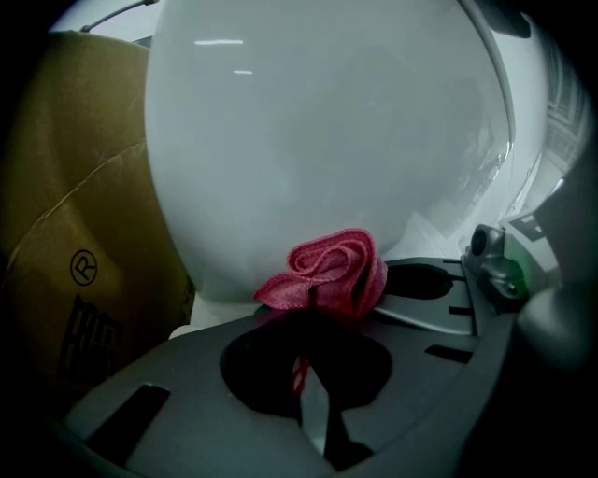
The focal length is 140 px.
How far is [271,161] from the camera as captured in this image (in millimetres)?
150

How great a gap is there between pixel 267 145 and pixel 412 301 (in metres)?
0.195

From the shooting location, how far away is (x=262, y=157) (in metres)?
0.147

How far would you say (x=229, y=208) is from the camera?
161 millimetres

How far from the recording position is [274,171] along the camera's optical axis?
0.154 metres

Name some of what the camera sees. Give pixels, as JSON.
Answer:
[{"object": "bunched pink cloth", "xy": [327, 275]}]

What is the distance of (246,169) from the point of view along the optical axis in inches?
5.89

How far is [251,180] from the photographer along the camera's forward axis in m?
0.154

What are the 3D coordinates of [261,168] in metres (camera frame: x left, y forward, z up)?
(0.045, 0.151, 0.081)

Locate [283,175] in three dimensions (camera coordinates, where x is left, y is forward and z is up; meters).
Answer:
(0.019, 0.157, 0.073)

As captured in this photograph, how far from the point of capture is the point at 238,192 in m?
0.157

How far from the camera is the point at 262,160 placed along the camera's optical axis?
0.148 metres
